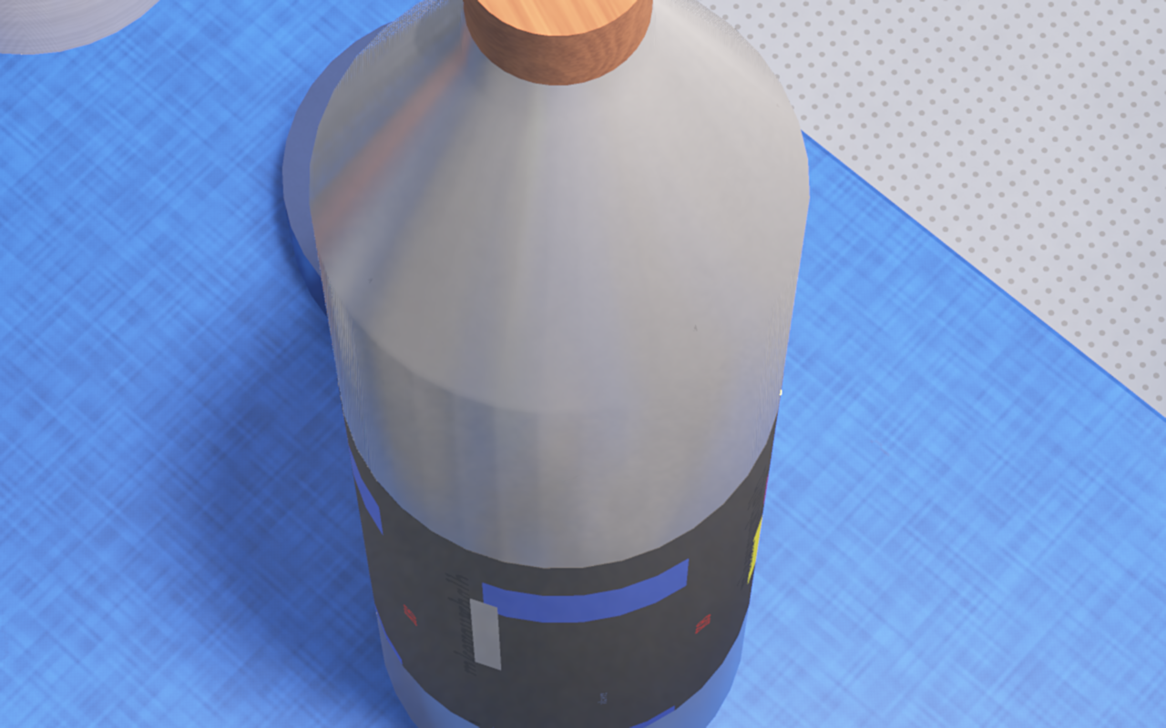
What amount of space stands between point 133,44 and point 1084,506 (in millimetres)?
271

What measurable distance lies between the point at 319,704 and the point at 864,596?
5.26 inches

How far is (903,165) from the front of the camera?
1.743 m

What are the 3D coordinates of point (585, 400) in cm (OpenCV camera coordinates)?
(0.0, 0.6, 55.8)

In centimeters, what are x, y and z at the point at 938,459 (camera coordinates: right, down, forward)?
(8.7, 2.3, 80.6)

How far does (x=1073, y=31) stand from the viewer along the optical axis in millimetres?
1776

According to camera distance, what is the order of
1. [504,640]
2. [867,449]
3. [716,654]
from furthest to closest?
[867,449], [716,654], [504,640]

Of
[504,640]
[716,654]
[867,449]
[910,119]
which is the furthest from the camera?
[910,119]

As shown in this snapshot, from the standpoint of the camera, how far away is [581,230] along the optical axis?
536mm

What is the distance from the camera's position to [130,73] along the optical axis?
84.9cm

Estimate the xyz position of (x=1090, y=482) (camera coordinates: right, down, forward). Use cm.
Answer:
(12.4, 2.9, 80.4)

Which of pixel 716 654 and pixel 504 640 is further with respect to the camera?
pixel 716 654

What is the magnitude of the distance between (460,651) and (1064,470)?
186 mm

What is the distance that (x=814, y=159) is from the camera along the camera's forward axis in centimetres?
83.9

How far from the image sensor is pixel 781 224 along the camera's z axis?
22.26 inches

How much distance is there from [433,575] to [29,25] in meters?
0.247

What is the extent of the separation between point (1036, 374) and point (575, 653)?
0.188 m

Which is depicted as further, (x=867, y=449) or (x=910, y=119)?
(x=910, y=119)

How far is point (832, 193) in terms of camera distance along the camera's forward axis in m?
0.836

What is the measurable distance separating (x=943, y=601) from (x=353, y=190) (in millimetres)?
278

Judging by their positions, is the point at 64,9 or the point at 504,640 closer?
the point at 504,640

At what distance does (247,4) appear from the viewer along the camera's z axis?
85.7 cm

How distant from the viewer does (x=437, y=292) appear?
0.550 m
